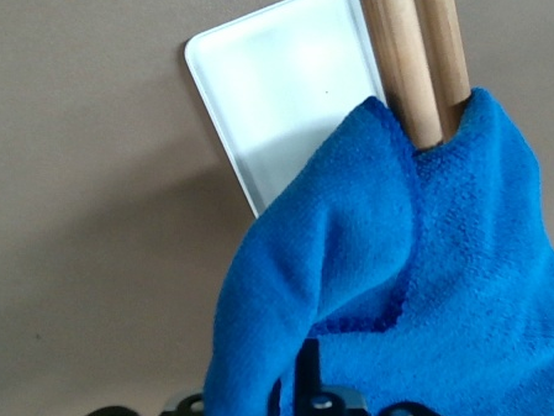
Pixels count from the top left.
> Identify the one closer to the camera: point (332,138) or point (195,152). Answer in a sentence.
Between point (195,152) and point (332,138), the nearer to the camera turns out to be point (332,138).
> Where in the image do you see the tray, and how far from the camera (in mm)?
(277,93), 264mm
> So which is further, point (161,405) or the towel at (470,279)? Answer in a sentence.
Between point (161,405) and the towel at (470,279), the more distant from the lens is point (161,405).
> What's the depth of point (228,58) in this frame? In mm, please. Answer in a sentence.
Point (228,58) sits 248mm from the camera.
